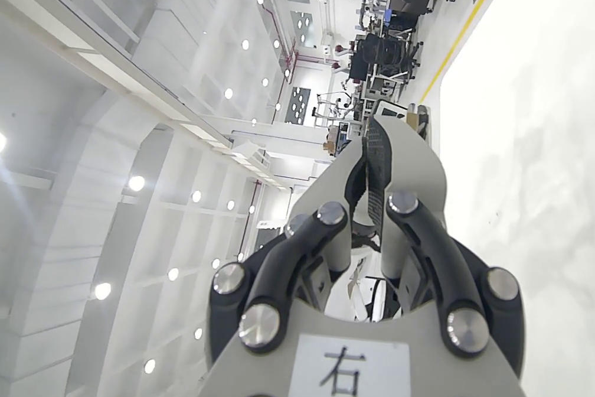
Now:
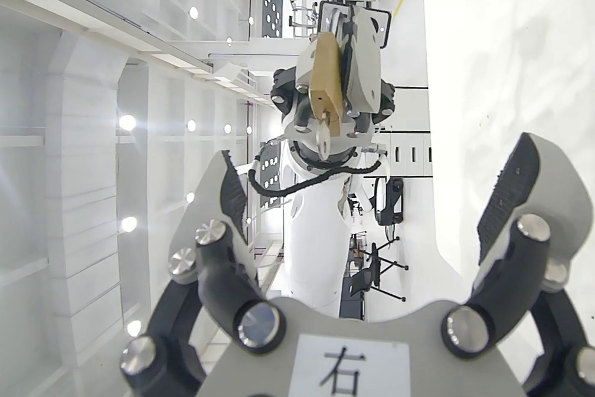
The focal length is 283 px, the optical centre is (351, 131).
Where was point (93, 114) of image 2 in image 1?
[108, 168]
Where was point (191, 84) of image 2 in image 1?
[208, 156]
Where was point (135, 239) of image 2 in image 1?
[103, 309]
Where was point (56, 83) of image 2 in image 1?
[85, 133]
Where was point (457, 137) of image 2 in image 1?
[466, 235]
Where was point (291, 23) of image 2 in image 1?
[314, 114]
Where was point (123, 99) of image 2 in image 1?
[140, 160]
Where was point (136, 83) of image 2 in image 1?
[157, 146]
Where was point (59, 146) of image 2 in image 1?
[66, 192]
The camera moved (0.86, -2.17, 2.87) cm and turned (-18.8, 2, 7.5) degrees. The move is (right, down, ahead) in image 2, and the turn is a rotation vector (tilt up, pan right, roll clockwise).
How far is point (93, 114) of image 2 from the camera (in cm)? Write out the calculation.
Match in image 1: (108, 168)
Lens distortion: too large to triangulate
Estimated depth ≈ 309.4 cm
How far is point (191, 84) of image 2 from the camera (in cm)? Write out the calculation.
Match in image 1: (208, 156)
Lens distortion: small
With the camera's turn undone = (208, 156) rotated by (18.8, -2, -7.5) degrees = (192, 82)
Parallax in y = 82 - 84 = -2 px, too small to triangulate
Estimated depth ≈ 488.1 cm
